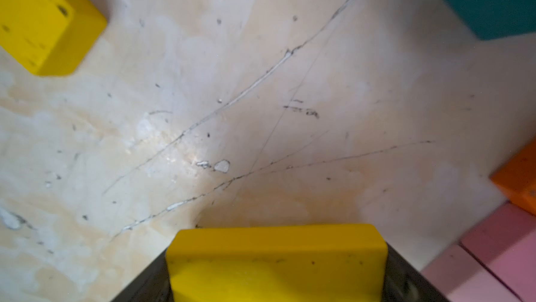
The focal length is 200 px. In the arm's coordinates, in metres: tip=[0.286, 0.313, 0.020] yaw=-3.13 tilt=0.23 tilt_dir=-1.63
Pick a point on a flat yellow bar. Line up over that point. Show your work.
Flat yellow bar: at (276, 278)
Where the gripper would land: (271, 259)
Gap right in the picture ~ 0.002 m
Gap up in the picture ~ 0.002 m
Picture right, in the arm's axes = (cos(yaw), sin(yaw)) = (cos(-3.13), sin(-3.13)) = (-1.000, -0.012)
Picture up, in the arm's axes = (-sin(yaw), cos(yaw)) = (0.012, -1.000)
Move = gap right * picture right + gap up * picture up = 0.002 * (-1.000, -0.012) + 0.002 * (0.012, -1.000) = (-0.002, -0.002) m
Goal = tip + move = (0.286, 0.313) + (-0.002, -0.002) = (0.284, 0.311) m
Length of the move = sqrt((-0.002)**2 + (-0.002)**2) = 0.003 m
Lined up to begin with (within 0.02 m)? 0.003 < 0.02, so yes
